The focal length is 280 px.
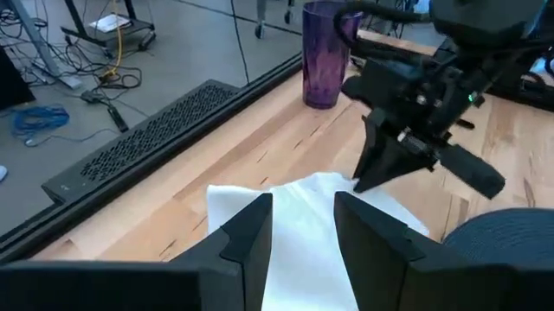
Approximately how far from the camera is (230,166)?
0.39m

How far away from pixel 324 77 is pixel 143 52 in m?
2.60

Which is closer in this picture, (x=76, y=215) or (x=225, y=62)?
(x=76, y=215)

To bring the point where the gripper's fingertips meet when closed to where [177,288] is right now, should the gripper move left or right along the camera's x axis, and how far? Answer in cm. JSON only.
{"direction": "left", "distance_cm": 2.3}

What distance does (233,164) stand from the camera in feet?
1.29

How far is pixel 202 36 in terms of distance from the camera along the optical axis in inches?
111.57

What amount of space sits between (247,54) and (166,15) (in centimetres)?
142.0

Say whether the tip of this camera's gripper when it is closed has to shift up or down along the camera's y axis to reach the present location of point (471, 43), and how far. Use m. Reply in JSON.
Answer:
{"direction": "up", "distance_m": 0.100}

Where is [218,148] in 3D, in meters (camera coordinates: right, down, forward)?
(-0.090, -0.015, 0.417)

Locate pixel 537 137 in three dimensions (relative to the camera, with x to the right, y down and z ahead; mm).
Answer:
(423, -34, 456)

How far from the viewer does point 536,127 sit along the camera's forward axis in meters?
0.48

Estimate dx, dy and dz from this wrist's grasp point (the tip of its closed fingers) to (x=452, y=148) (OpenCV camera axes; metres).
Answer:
(0.127, -0.027, 0.112)

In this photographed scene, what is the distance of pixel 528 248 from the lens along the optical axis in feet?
1.01

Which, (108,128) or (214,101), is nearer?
(214,101)

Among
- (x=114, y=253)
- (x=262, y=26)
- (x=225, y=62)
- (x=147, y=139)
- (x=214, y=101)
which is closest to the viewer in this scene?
(x=114, y=253)

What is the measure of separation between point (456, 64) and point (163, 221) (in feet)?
1.10

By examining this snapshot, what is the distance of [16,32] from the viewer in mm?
2121

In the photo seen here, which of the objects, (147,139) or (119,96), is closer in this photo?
(147,139)

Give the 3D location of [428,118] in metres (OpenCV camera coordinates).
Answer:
(0.134, -0.036, 0.252)

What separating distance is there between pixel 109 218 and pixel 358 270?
32.8cm

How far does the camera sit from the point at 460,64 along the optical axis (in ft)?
0.78

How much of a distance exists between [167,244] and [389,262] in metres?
0.29

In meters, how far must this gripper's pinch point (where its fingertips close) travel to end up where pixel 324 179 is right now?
0.22

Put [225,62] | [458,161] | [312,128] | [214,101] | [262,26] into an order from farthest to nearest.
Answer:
[262,26]
[225,62]
[214,101]
[312,128]
[458,161]

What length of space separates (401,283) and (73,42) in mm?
3366

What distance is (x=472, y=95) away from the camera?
245 mm

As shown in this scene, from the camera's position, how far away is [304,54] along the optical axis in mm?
453
